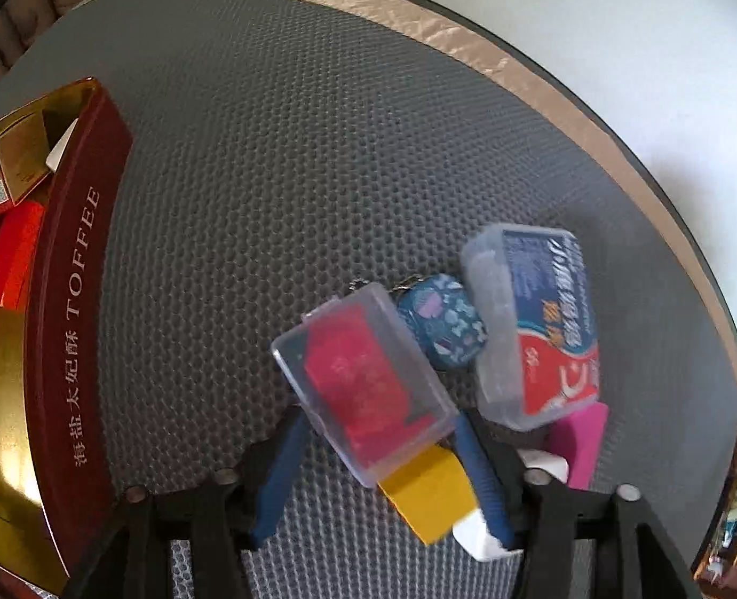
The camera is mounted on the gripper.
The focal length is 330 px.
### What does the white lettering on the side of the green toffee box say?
The toffee box is dark red, not green, and its lettering says TOFFEE along with some Chinese characters.

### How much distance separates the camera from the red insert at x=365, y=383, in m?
0.116 m

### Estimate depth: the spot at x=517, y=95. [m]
0.189 m

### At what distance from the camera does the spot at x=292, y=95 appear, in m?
0.151 m

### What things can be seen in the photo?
There are two small plastic boxes, a round blue patterned item, yellow, white and pink pieces, and a dark red toffee box on a grey textured surface, with gripper fingers at the bottom.

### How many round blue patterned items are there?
Just one.

